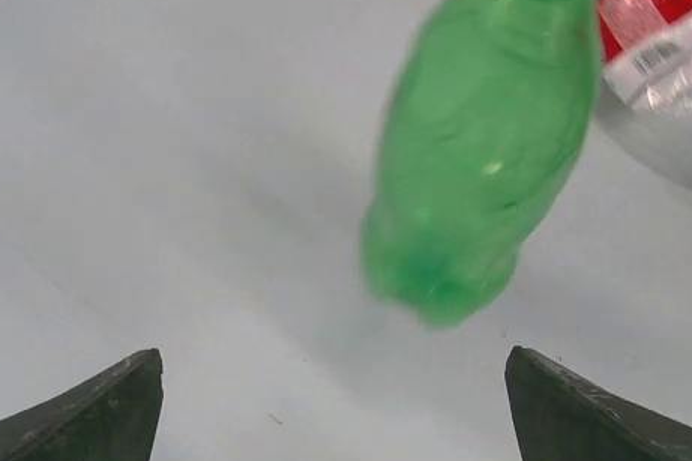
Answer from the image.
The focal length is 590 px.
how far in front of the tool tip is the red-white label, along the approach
about 247 millimeters
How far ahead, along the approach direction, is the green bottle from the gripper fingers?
about 74 millimeters
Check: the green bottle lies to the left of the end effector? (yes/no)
no
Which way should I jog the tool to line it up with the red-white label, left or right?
right
